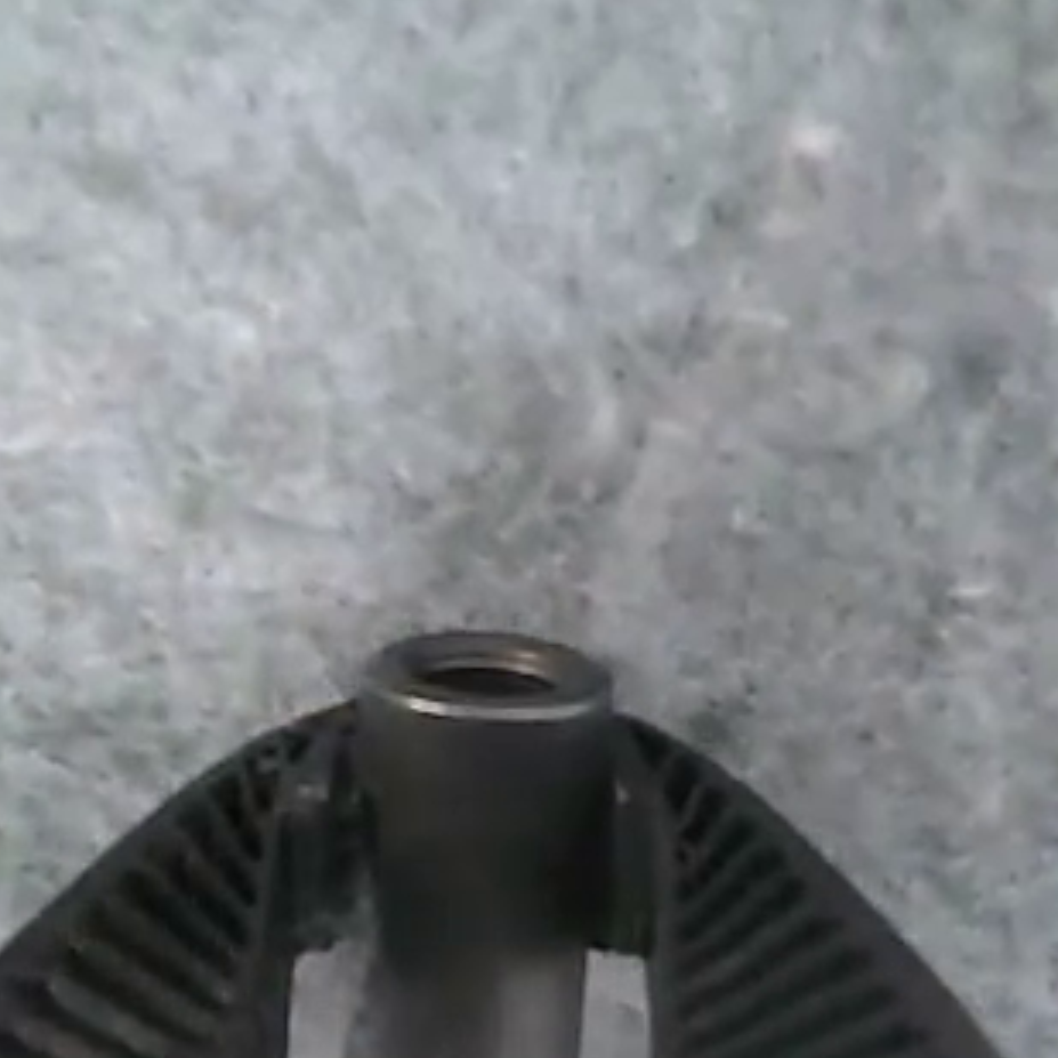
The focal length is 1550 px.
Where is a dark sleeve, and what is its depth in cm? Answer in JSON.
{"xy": [474, 850], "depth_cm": 11.1}
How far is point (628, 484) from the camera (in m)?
0.130
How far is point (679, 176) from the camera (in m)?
0.126
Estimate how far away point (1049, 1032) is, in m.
0.138
